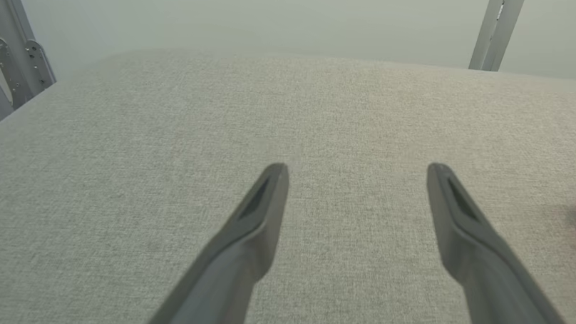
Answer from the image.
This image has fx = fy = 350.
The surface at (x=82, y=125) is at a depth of 32.4cm.
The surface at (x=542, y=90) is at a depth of 38.1cm.
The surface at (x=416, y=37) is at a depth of 71.6cm.
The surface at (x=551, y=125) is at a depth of 30.3cm.
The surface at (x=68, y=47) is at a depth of 83.2cm.
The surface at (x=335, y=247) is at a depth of 20.9cm.
